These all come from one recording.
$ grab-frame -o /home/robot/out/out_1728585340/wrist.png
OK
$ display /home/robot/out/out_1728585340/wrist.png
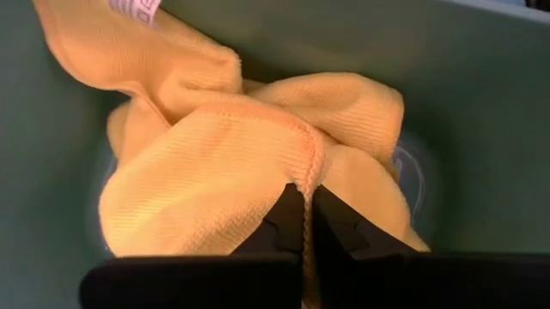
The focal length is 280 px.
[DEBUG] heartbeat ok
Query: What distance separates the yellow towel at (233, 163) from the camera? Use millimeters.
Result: about 115 millimetres
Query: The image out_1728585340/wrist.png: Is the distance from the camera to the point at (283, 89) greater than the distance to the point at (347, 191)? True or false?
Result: true
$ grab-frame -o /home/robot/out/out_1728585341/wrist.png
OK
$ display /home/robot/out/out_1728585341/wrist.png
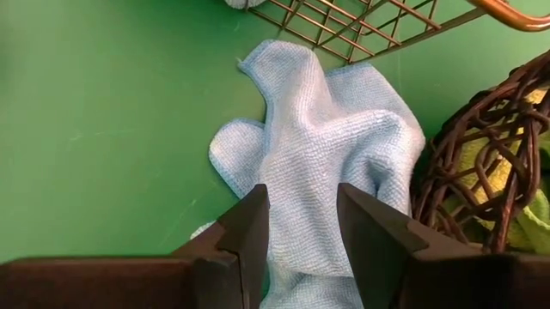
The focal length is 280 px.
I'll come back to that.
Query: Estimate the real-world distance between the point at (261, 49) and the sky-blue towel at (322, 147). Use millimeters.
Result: about 92 millimetres
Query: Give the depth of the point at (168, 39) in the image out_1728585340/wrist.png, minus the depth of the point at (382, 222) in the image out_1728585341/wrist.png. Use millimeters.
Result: 62 millimetres
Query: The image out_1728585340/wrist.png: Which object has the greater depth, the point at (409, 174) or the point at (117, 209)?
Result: the point at (409, 174)
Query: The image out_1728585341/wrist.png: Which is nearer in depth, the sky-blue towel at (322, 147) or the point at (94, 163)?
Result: the sky-blue towel at (322, 147)
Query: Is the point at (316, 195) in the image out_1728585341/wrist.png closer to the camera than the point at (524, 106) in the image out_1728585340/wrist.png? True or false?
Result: false
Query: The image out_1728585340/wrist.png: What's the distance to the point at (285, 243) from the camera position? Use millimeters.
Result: about 62 millimetres
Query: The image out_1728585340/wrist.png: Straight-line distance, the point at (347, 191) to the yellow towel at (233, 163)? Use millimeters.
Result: about 47 millimetres
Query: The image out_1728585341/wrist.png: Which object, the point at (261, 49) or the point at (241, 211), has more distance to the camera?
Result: the point at (261, 49)
